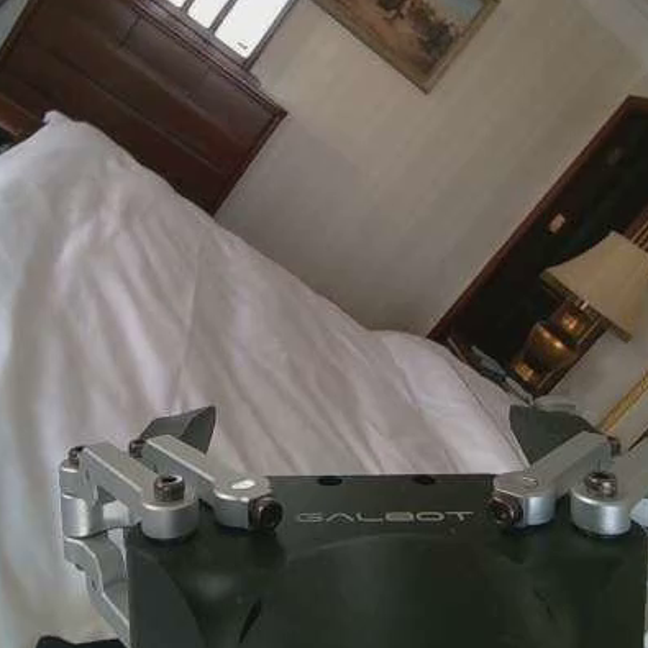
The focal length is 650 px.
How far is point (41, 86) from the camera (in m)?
2.83
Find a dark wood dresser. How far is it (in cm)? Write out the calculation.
Location: (94, 53)
Edge pixels: (24, 13), (257, 151)
Apparent size = sqrt((257 - 24)^2 + (151 - 13)^2) = 271 px
Physical size ≈ 114.3 cm
Distance from the camera = focal length * physical size / apparent size = 650 * 114.3 / 271 = 274.2 cm
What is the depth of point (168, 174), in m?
3.04
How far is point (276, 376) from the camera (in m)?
1.06
